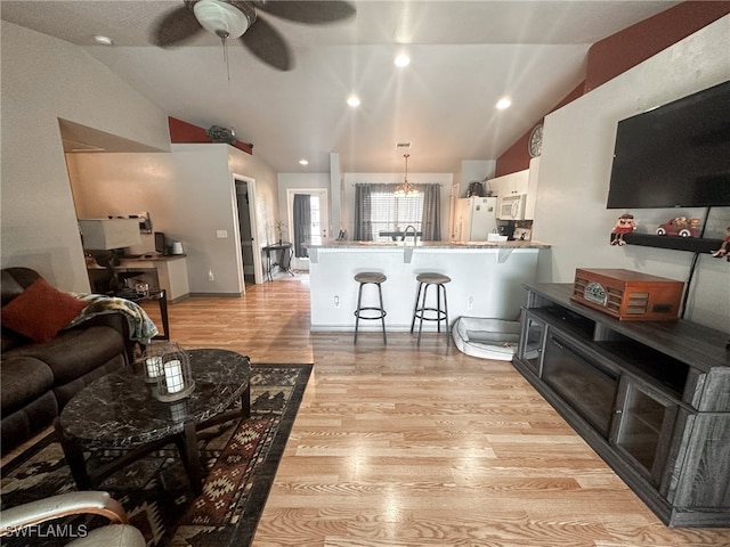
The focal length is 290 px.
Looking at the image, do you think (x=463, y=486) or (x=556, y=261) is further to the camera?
(x=556, y=261)

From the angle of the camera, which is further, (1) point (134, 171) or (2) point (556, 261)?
(1) point (134, 171)

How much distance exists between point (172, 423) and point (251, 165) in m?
4.92

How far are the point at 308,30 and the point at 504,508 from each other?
3573mm

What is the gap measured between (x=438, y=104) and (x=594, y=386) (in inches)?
147

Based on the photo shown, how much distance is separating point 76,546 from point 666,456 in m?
2.23

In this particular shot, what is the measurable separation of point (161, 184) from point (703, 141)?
5.77m

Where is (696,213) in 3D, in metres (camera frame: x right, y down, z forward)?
(1.95, -0.35, 1.68)

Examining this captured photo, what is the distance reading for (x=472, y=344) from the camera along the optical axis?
9.16 ft

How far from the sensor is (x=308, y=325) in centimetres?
359

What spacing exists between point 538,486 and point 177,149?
18.2 feet

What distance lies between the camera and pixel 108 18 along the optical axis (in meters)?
2.36

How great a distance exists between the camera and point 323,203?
22.8ft

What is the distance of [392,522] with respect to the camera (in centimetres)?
130

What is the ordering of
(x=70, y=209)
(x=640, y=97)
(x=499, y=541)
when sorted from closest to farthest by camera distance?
(x=499, y=541) → (x=640, y=97) → (x=70, y=209)

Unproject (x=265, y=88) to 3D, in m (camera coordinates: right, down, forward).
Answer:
(-1.23, -2.29, 3.53)

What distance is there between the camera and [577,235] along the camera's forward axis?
264cm

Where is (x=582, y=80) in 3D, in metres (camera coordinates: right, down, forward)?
(2.60, -2.32, 3.42)

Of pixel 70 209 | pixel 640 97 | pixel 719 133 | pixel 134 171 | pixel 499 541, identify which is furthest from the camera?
pixel 134 171

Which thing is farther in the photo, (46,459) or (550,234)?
(550,234)

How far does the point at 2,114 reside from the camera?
223 centimetres

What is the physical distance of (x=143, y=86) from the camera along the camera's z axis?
352 cm

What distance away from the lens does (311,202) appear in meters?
7.02
